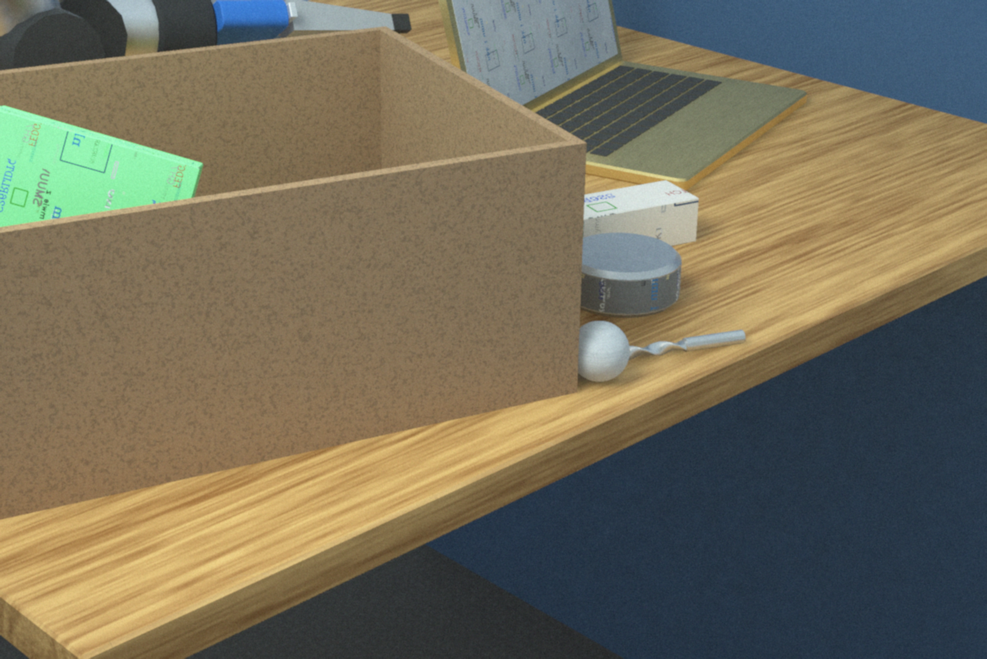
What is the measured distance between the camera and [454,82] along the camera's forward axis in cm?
122.3

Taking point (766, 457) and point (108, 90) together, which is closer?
point (108, 90)

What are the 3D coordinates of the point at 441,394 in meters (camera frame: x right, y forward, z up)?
(-0.032, 1.111, -0.041)

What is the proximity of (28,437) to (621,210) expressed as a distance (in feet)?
1.76

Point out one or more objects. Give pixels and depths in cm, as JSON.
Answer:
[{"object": "ball", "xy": [601, 351], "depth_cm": 115.2}]

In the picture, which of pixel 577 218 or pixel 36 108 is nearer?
pixel 577 218

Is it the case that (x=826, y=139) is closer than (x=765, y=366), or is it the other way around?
(x=765, y=366)

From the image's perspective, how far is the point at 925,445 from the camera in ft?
6.08

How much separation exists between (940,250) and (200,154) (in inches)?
22.66

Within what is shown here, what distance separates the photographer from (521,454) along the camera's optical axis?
1.08 metres

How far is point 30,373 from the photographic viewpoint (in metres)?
0.98

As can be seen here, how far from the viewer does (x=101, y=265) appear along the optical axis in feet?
3.19

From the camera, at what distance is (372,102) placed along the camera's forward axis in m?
1.34

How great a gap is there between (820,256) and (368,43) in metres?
0.38

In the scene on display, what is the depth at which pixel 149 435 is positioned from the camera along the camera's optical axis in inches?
40.43

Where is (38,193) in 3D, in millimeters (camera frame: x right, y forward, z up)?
(-258, 1014, 77)

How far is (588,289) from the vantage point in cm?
126.6

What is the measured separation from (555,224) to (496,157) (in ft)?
0.21
